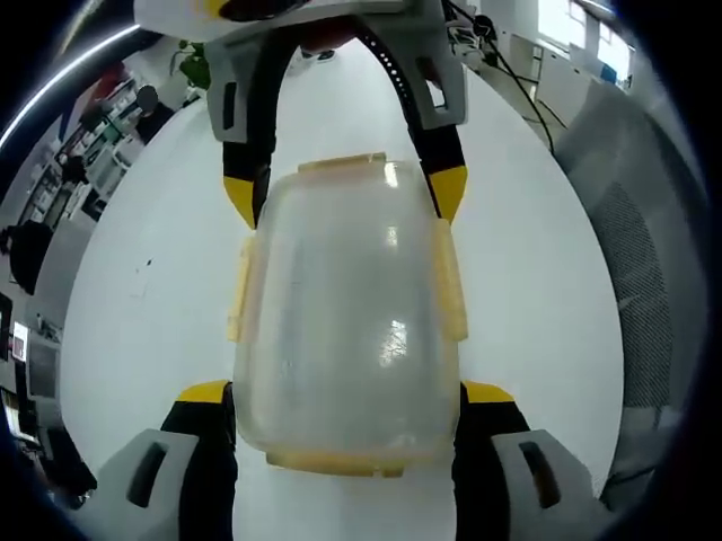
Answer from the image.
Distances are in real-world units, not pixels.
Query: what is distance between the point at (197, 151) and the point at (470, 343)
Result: 55.7 cm.
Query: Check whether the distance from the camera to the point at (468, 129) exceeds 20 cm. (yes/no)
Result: Yes.
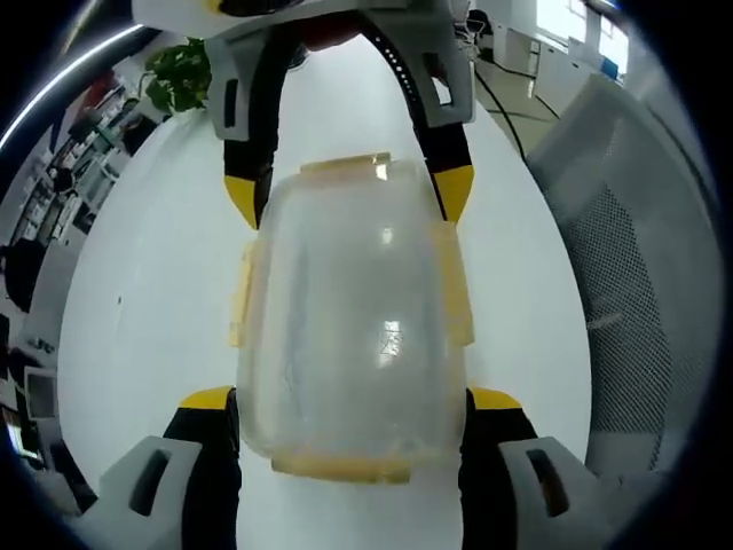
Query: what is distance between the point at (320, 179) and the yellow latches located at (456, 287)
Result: 10.4 cm.
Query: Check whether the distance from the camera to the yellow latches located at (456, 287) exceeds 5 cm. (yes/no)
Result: Yes.
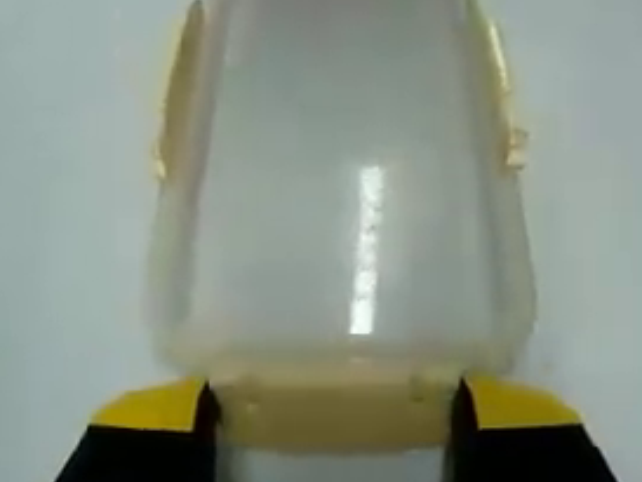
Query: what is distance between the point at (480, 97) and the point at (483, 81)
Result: 0.8 cm.
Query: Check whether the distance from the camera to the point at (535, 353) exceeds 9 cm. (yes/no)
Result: Yes.
